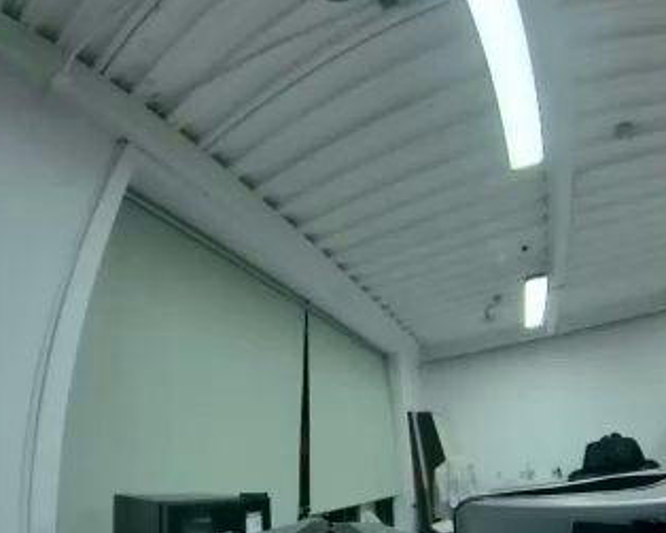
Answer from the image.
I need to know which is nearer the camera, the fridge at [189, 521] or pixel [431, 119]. fridge at [189, 521]
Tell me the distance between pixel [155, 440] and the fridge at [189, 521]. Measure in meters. 0.834
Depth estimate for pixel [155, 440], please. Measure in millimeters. 1269
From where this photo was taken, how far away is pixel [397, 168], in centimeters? 222.5
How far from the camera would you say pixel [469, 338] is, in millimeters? 4509
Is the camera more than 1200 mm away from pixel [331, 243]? yep
